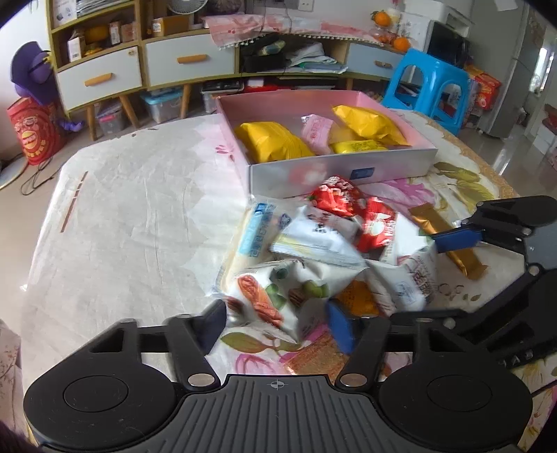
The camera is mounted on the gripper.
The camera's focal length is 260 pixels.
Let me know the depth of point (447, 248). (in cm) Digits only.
18.2

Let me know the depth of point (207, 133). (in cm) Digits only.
34.3

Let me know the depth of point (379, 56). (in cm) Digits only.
103.6

